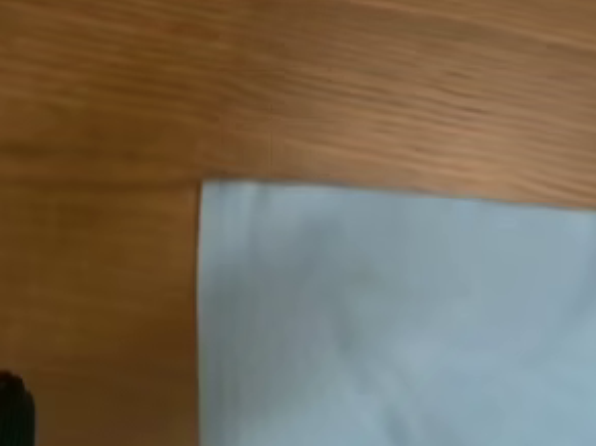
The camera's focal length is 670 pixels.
How far back from the lens is point x=543, y=330? Roughly is fine.

0.29 metres

What distance separates point x=476, y=119 from the camera? Roughly is fine.

0.28 metres

Pick the nearer of point x=21, y=442 and point x=44, y=404.

point x=21, y=442

What's the distance from my viewpoint to point x=23, y=363? Roughly is fine.

0.29 metres

